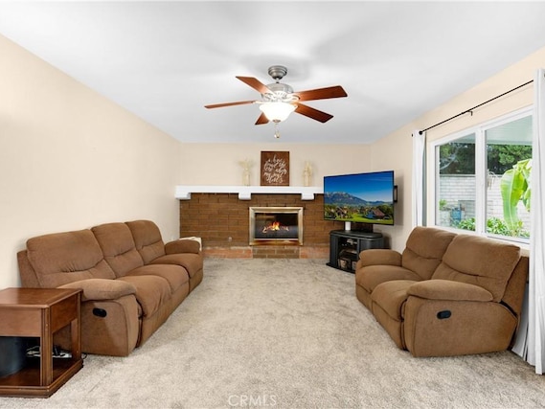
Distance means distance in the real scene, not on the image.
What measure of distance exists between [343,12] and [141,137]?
135 inches

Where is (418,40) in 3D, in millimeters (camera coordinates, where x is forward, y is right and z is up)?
(2196, 1060, 1192)

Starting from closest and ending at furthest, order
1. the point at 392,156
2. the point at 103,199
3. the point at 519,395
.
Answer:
1. the point at 519,395
2. the point at 103,199
3. the point at 392,156

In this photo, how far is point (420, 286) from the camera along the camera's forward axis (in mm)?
2330

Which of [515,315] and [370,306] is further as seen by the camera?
[370,306]

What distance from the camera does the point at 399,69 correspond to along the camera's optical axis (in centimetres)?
268

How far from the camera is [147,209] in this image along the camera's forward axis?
461 cm

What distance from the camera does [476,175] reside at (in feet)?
10.5

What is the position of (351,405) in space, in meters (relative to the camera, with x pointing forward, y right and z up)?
(1.80, 0.47, -1.20)

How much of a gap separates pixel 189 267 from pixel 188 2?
110 inches

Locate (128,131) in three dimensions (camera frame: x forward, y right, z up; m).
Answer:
(4.04, -1.91, 0.97)

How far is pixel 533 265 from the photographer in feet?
7.18

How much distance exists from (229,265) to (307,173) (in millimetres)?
2371

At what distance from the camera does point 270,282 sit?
4481 millimetres

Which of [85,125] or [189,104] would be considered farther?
[189,104]

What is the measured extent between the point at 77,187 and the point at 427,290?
131 inches

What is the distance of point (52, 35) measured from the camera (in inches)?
85.4

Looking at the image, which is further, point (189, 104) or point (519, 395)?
point (189, 104)

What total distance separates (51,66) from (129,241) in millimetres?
1880

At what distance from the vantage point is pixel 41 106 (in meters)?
2.57

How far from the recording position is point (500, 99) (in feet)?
9.02

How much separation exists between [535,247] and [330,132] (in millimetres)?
3502

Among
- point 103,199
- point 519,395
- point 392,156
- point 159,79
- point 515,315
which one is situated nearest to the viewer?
point 519,395
